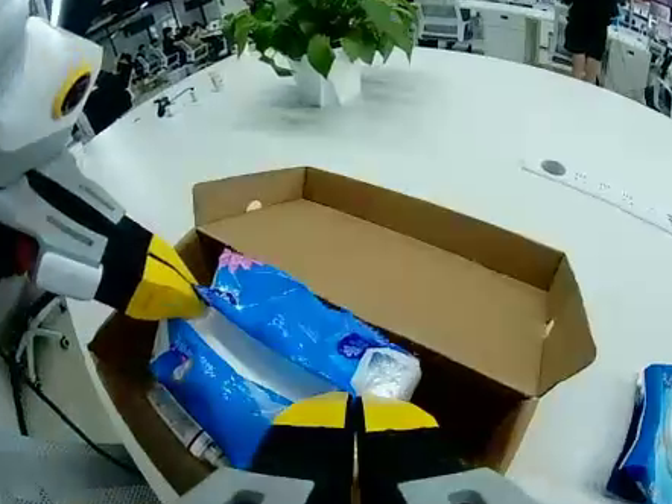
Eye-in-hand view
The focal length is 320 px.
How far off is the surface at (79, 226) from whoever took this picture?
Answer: Around 11.3 cm
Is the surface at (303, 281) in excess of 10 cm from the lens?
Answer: Yes
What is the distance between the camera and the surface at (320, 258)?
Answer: Around 24.8 cm
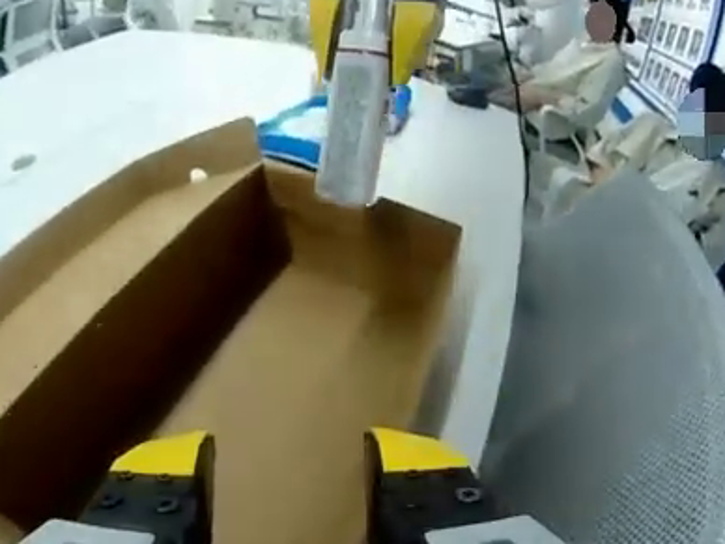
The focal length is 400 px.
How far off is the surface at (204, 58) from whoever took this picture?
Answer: Around 71.1 cm
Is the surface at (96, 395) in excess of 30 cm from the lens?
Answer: No
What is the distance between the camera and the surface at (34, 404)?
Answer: Around 12.6 cm
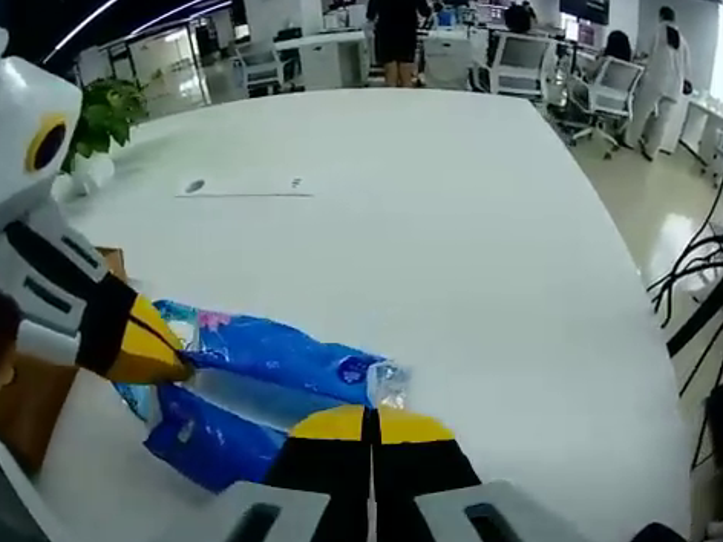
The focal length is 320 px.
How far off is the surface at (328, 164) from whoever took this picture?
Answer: Around 52.1 cm
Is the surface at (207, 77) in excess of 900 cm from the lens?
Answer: No
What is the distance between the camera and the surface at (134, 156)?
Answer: Around 76.5 cm
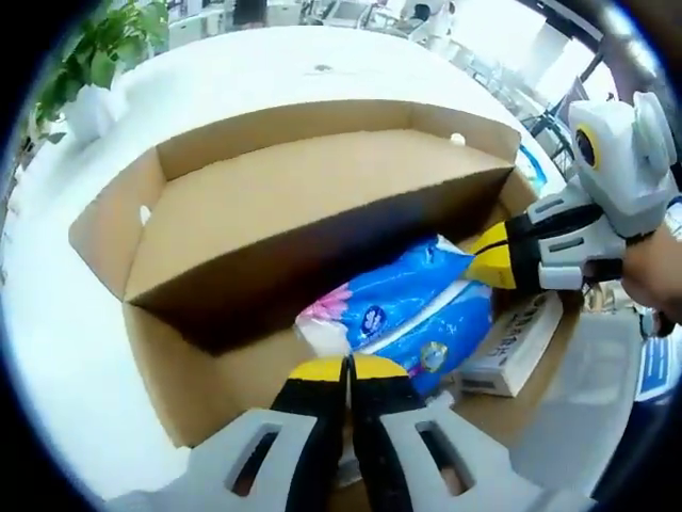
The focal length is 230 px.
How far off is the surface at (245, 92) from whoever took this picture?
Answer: Around 25.3 cm
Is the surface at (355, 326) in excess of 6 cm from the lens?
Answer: Yes
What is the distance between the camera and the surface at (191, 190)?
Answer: Around 12.5 cm
